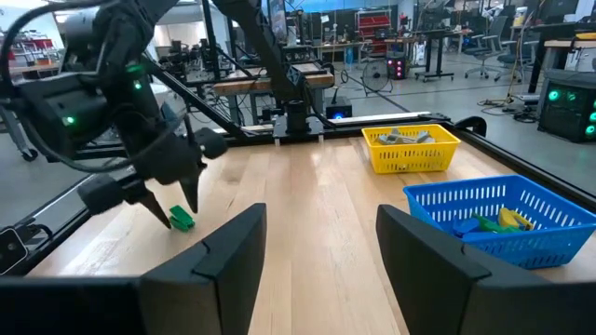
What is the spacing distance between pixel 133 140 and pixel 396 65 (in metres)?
4.20

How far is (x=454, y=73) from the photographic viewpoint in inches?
173.17

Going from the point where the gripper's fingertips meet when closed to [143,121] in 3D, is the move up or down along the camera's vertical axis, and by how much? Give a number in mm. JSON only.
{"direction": "up", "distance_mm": 72}

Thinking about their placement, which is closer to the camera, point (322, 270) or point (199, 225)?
point (322, 270)

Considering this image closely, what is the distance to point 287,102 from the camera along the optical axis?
0.72 m

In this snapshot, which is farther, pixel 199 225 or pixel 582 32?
pixel 582 32

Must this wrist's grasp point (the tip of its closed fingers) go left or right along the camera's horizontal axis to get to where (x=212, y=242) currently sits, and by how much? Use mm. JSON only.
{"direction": "left", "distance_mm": 32}

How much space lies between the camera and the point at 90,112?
0.30 meters

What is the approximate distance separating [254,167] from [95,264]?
327 millimetres

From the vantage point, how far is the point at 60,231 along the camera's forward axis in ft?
1.47

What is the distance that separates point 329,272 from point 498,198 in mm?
249

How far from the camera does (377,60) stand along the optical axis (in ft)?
12.97

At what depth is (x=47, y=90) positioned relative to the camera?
28.3 cm

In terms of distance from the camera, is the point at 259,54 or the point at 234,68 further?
the point at 234,68

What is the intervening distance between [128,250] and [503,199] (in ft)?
1.67

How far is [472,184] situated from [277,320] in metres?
0.29

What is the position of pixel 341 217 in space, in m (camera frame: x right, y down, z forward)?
(0.064, 0.072, 0.446)

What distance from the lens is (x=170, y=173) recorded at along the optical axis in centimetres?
35.9

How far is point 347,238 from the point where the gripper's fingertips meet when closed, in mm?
304

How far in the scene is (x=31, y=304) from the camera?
3.4 cm

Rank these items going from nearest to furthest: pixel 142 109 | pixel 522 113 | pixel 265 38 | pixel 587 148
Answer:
pixel 142 109, pixel 265 38, pixel 587 148, pixel 522 113

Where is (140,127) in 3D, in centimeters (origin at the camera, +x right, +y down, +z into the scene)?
(-17.7, -4.6, 33.7)

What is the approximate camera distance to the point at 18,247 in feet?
1.27

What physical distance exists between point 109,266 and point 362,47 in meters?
3.98

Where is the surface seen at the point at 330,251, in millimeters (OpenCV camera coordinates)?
(40, 104, 379)

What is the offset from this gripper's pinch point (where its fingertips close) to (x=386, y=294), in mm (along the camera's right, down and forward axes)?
(81, 111, 200)

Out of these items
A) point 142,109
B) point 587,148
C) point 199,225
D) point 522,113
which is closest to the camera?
point 142,109
